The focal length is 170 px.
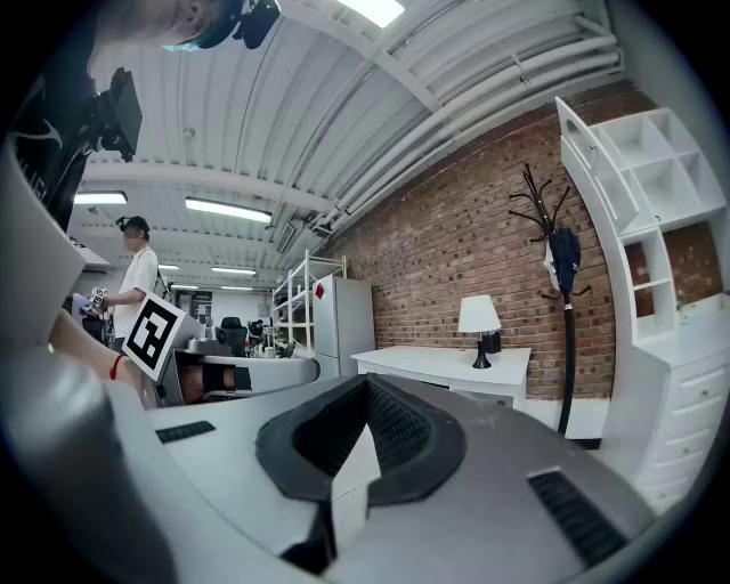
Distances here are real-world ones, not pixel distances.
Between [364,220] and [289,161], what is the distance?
1.27 metres

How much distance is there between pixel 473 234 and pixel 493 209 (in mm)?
250

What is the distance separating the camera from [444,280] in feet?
4.63

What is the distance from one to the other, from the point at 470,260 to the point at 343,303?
124.4 cm

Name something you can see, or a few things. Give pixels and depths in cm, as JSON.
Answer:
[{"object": "lamp", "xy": [478, 323], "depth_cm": 70.2}]

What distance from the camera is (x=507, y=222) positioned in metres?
1.00

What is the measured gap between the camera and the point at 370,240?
2.25m

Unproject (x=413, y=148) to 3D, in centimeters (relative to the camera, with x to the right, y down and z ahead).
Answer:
(46.6, -141.1, 141.4)

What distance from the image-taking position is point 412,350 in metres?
1.42

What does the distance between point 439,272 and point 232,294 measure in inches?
226.31

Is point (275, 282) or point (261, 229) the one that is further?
point (275, 282)

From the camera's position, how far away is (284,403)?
66 millimetres

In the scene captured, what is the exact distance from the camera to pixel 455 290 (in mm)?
1321

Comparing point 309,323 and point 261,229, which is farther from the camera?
point 261,229

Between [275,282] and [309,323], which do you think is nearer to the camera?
[309,323]

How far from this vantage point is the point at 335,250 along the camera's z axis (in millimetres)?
2998

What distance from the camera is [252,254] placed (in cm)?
417.1

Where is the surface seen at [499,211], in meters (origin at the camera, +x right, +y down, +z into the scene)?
(0.991, -0.586, 1.044)
